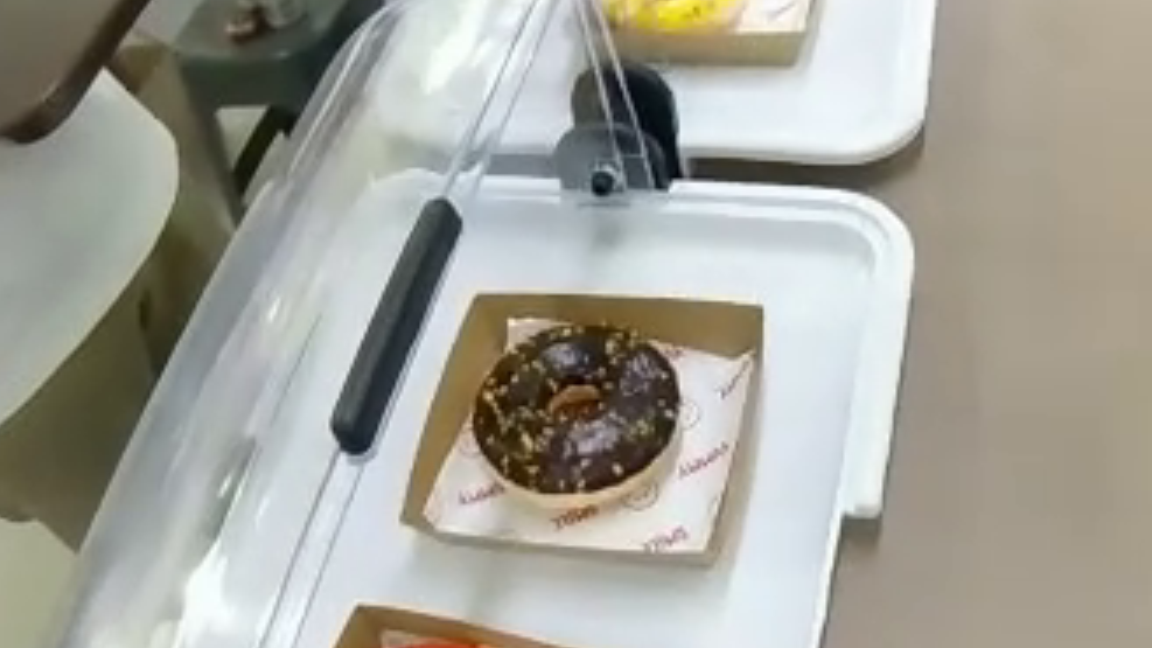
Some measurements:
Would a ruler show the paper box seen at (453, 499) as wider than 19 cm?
no
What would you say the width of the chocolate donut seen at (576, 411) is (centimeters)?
My estimate is 9.1 cm.
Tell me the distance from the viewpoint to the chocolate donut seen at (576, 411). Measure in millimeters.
Depth: 556 mm.
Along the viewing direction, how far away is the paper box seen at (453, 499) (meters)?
Roughly 0.571 m.
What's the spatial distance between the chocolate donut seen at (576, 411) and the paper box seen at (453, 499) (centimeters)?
I get 7.0 cm.
